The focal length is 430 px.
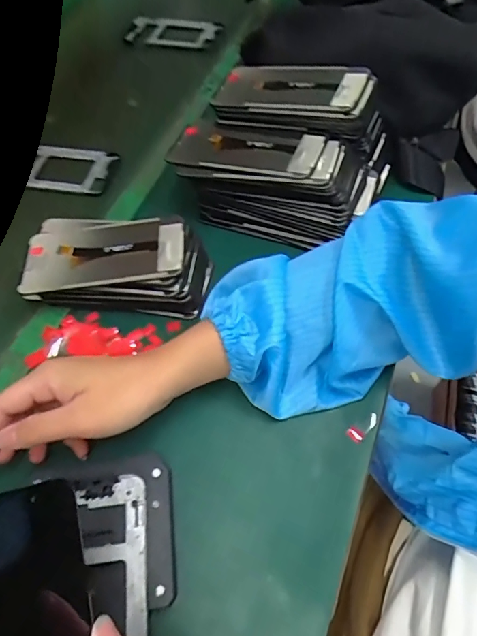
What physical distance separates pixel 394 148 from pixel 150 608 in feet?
1.580

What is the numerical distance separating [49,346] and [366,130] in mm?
370

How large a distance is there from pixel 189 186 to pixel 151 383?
0.235 m

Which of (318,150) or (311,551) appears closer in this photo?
(311,551)

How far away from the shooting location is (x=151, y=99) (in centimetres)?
60.1

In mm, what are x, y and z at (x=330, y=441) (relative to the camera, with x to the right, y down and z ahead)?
(74, 99, 344)

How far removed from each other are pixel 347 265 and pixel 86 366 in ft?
0.684

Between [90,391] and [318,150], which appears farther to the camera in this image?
[318,150]

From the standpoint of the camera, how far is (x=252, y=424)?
348mm

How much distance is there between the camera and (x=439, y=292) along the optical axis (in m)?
0.293

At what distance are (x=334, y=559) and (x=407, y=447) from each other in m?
0.222

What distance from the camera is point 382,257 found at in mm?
325

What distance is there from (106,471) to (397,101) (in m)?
0.450

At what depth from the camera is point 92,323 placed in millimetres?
421

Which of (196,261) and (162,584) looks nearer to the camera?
(162,584)

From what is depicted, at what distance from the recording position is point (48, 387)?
31.2cm

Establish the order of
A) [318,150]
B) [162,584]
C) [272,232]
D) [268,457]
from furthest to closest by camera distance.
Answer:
[272,232]
[318,150]
[268,457]
[162,584]

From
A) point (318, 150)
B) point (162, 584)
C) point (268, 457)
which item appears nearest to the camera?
point (162, 584)

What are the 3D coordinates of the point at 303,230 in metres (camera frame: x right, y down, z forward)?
(0.066, -0.089, 0.436)

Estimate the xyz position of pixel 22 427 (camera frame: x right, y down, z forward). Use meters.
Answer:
(-0.151, 0.077, 0.300)

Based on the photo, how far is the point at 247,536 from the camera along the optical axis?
0.315 meters

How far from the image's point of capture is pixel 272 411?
1.148 feet

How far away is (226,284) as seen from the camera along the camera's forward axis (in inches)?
14.11
